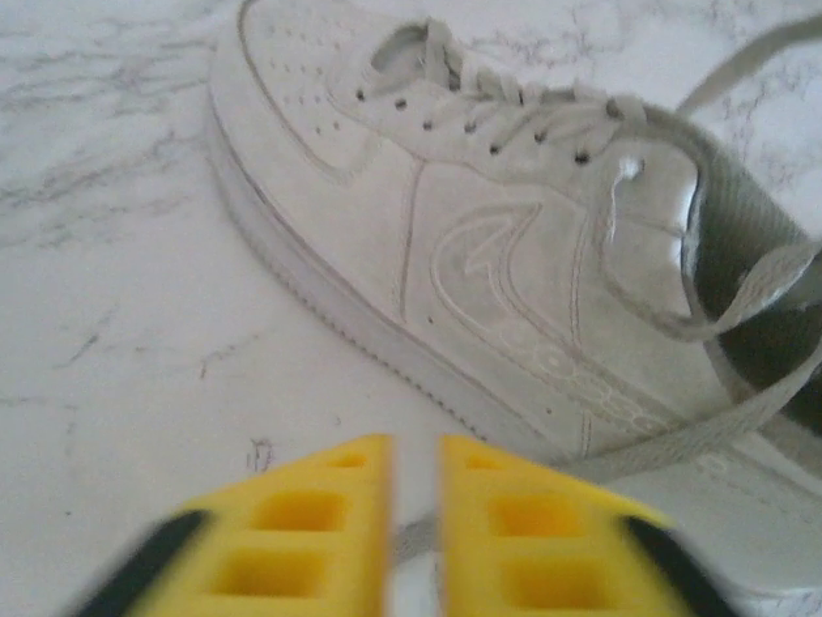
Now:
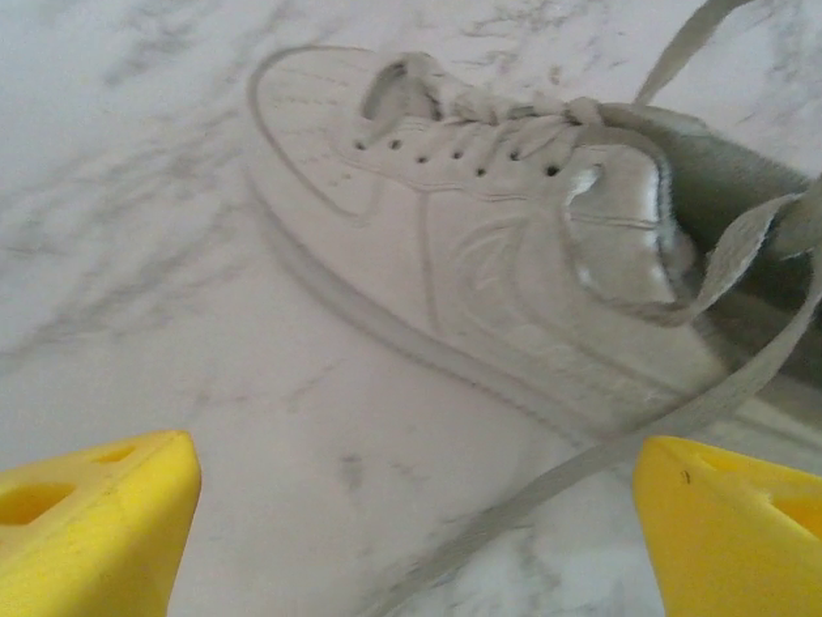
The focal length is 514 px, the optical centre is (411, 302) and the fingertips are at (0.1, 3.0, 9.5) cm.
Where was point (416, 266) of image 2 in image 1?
[394, 236]
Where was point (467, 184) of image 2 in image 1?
[476, 160]
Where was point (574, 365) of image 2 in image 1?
[558, 370]
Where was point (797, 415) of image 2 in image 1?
[793, 455]
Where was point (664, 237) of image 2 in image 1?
[689, 249]
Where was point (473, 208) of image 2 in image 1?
[478, 185]
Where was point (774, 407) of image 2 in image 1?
[773, 445]
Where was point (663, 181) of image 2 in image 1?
[700, 190]
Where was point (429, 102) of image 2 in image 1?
[446, 71]
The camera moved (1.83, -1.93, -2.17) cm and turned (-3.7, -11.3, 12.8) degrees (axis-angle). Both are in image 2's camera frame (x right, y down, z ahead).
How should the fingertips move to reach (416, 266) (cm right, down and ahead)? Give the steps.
Same point in image 1: (394, 236)
Lens distortion: small
Without the rotation = (394, 236) rotated by (3.7, 11.3, -12.8) degrees = (477, 195)
Parallax in y = 195 - 266 = -71 px
Pixels from centre = 195 - 302 = -107 px
Depth = (focal length × move down - pixels from centre × move ahead) / parallax = (514 × (-1.93) - (-107) × (-2.17)) / (-71) = (-992.02 - 232.19) / (-71) = -1224.21 / (-71) = 17.2 cm
Right of the camera = (x - centre x) × depth / focal length = (416 - 411) × 17.2 / 514 = 0.2 cm
Down from the camera = (y - centre y) × depth / focal length = (266 - 302) × 17.2 / 514 = -1.2 cm
Offset = (right, down, depth) - fingertips = (0.2, -1.2, 17.2) - (0.1, 3.0, 9.5) = (0.1, -4.2, 7.7) cm
Between the fingers? no
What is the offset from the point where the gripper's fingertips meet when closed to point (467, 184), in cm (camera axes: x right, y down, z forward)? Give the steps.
Same point in image 1: (476, 160)
Lens distortion: small
Without the rotation = (476, 160) rotated by (3.7, 11.3, -12.8) degrees = (545, 94)
Parallax in y = 94 - 184 = -90 px
Pixels from centre = 94 - 302 = -208 px
Depth = (focal length × move down - pixels from centre × move ahead) / parallax = (514 × (-1.93) - (-208) × (-2.17)) / (-90) = (-992.02 - 451.36) / (-90) = -1443.38 / (-90) = 16.0 cm
Right of the camera = (x - centre x) × depth / focal length = (467 - 411) × 16.0 / 514 = 1.7 cm
Down from the camera = (y - centre y) × depth / focal length = (184 - 302) × 16.0 / 514 = -3.7 cm
Offset = (right, down, depth) - fingertips = (1.7, -3.7, 16.0) - (0.1, 3.0, 9.5) = (1.6, -6.7, 6.5) cm
Between the fingers? no
